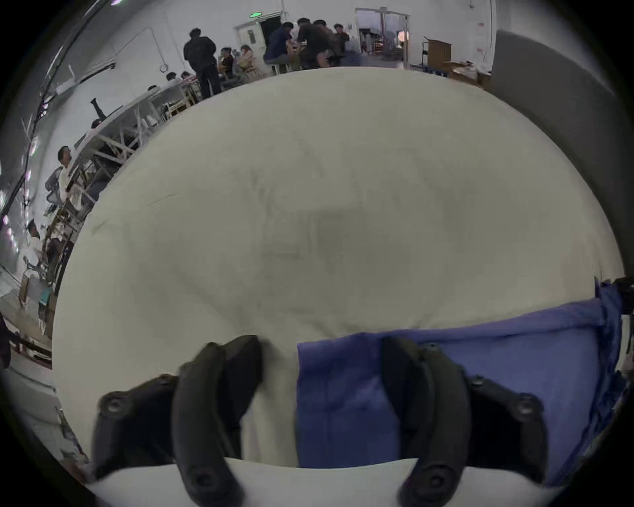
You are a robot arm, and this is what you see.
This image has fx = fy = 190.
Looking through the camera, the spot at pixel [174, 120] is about 54.5 centimeters away.
